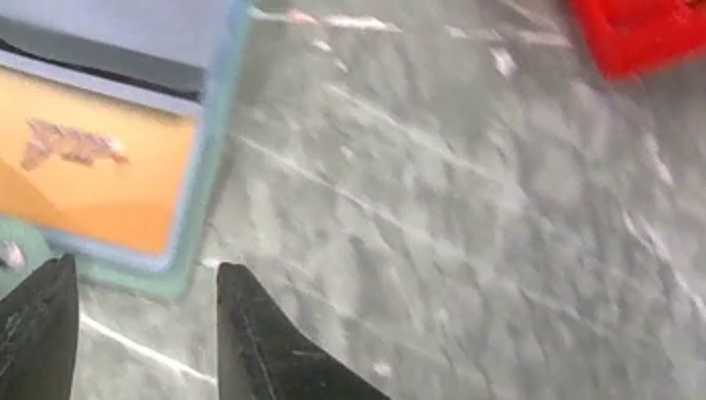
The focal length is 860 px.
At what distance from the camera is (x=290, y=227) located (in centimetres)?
29.2

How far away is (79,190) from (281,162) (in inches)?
2.68

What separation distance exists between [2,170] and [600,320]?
0.207 m

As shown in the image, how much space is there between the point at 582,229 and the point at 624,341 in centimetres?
4.1

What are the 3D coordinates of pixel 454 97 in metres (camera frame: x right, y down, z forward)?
(0.032, -0.035, 0.300)

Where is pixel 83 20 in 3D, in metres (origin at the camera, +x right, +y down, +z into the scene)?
(-0.076, -0.051, 0.231)

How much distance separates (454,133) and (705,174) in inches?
3.39

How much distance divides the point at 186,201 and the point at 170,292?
33 mm

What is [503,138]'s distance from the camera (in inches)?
11.96

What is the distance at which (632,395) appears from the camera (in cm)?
31.8

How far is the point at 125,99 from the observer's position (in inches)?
10.09

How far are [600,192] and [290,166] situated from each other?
10.5 cm

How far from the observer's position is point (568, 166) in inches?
12.15

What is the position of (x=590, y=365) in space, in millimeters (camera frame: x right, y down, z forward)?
(78, 56, 315)

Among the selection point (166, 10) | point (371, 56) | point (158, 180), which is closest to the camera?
point (166, 10)

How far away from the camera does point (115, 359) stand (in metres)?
0.283

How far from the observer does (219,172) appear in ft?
0.938

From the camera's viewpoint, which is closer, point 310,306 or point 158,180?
point 158,180

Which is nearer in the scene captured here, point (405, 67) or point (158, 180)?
point (158, 180)

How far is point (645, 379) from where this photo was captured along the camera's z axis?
319 millimetres

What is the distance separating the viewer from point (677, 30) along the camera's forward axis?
10.31 inches

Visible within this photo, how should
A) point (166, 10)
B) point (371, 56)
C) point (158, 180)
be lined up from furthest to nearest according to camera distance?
point (371, 56) → point (158, 180) → point (166, 10)

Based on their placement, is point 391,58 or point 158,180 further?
point 391,58
